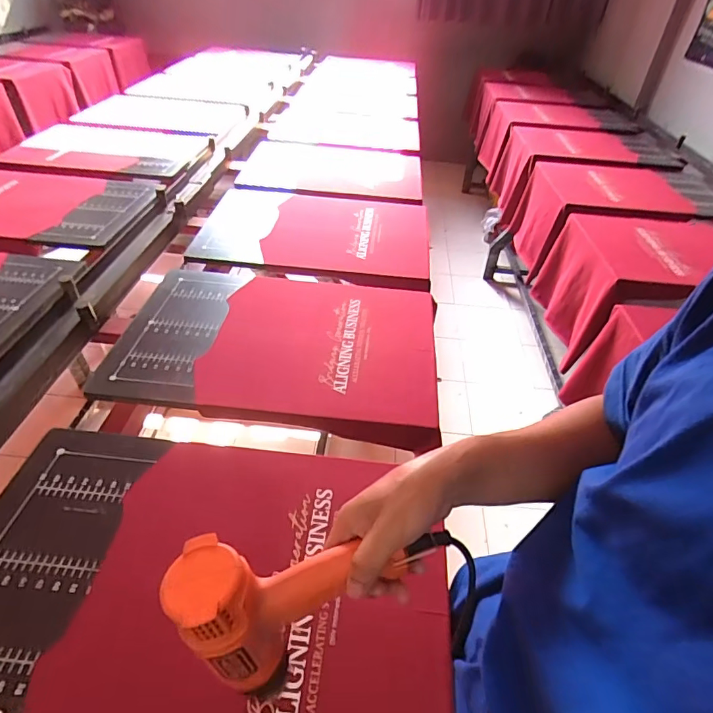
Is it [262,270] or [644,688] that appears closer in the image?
[644,688]

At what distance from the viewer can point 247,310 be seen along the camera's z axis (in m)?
1.014

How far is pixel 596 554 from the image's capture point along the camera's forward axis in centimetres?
32.5

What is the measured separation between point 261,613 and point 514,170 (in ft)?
7.407

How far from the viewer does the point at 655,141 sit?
88.59 inches

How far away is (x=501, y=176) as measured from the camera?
2.465 metres

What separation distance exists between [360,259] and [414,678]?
92.4 centimetres

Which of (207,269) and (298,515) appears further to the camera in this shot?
(207,269)

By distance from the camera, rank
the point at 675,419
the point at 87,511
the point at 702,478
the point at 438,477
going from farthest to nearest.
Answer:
the point at 87,511, the point at 438,477, the point at 675,419, the point at 702,478

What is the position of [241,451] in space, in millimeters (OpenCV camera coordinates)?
(-178, 146, 722)

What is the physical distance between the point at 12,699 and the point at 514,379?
6.920 feet

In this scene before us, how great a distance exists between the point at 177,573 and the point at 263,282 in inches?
31.65

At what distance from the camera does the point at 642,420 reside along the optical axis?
1.019 ft

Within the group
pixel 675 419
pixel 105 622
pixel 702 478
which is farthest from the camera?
pixel 105 622

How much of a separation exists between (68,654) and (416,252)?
1.131 meters

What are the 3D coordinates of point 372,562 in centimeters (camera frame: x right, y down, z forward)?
(1.2, 15.4, 35.2)

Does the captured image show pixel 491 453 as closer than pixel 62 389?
Yes

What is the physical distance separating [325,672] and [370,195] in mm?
1439

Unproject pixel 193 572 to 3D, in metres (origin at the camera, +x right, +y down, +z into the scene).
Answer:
(-0.120, 0.159, 0.346)

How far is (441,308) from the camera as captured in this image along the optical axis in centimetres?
276.4

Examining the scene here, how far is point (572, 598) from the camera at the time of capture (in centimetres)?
33.5

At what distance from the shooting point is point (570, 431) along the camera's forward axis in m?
0.428

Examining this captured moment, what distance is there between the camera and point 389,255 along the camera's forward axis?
1.273 meters
